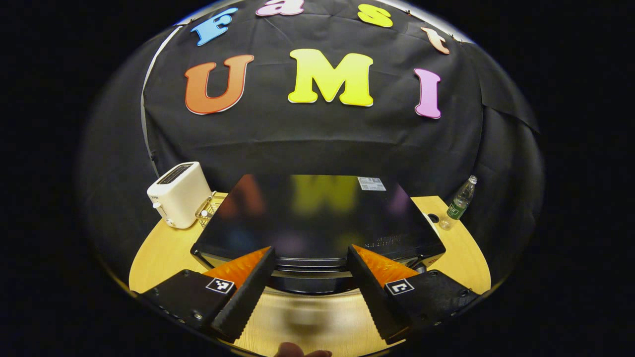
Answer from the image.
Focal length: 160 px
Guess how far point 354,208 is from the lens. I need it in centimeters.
21.2 cm

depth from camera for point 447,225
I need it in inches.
14.0 in

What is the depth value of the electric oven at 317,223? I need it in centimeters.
18.6 cm

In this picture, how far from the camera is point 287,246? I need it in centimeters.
15.3 cm

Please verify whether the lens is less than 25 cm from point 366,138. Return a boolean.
false

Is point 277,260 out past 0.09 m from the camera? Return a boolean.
true

